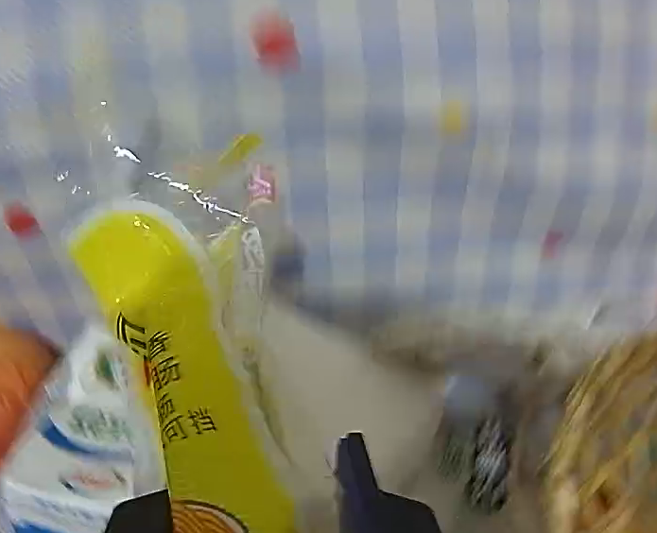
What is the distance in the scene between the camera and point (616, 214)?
262 millimetres

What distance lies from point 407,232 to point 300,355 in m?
0.076

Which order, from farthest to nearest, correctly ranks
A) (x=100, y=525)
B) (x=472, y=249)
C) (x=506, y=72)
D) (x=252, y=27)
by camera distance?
1. (x=472, y=249)
2. (x=506, y=72)
3. (x=252, y=27)
4. (x=100, y=525)

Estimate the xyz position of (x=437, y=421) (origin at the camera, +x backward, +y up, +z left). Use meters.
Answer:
(-0.204, -0.055, -0.040)

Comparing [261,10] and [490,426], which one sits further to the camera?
[490,426]

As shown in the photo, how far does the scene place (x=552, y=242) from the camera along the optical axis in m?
0.269

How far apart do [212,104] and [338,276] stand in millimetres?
96

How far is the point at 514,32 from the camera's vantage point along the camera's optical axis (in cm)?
21.0

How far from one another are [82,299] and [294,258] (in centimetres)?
9.8

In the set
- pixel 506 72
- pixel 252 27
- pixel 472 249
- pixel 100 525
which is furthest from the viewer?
pixel 472 249

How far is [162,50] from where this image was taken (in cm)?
19.1

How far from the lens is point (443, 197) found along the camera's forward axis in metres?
0.244

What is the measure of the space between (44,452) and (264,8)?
0.178 metres

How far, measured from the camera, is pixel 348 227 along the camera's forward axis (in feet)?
0.802

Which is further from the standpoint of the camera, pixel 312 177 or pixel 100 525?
pixel 312 177

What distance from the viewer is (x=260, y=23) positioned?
0.629 feet

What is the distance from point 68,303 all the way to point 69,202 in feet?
0.184

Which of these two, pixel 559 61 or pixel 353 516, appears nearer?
pixel 353 516

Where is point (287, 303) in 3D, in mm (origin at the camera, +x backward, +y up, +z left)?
(-262, -17, 18)

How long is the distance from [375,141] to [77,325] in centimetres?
16.1

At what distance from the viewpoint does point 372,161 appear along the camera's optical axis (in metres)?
0.228

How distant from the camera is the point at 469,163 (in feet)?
0.772

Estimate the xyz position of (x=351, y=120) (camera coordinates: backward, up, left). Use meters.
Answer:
(-0.216, 0.055, -0.009)
